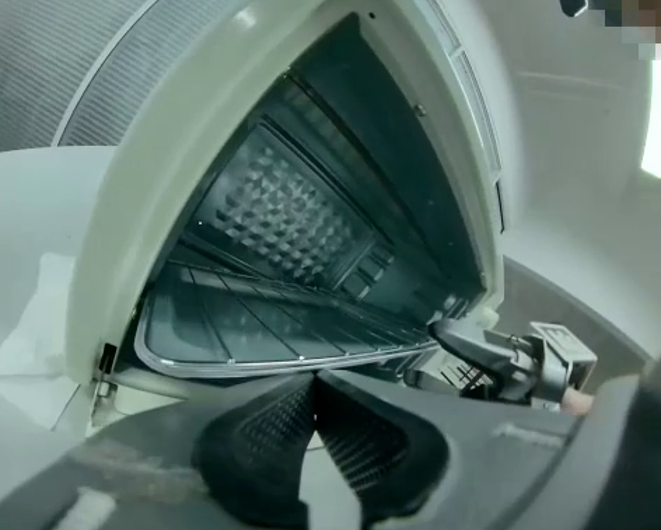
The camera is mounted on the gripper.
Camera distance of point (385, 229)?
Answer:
35.4 cm
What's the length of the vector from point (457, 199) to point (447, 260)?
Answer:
13.1 cm
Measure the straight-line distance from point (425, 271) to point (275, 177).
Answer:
26.8 cm
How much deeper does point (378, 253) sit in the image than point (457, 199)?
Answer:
25.3 cm
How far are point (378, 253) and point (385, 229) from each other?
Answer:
5.4 cm
